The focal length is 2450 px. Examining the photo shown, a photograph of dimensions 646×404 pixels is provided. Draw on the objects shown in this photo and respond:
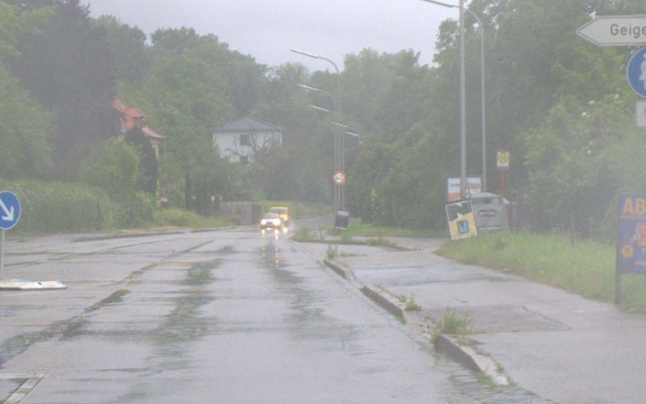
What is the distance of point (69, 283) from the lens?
38022 mm

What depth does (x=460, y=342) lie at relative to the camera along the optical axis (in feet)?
78.6

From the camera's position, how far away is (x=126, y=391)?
1840 centimetres

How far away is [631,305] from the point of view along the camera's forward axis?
28239mm

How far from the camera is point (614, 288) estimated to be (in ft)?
98.2

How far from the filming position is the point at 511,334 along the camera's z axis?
2384cm

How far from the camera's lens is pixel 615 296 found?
2944cm

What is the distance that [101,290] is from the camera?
37799mm
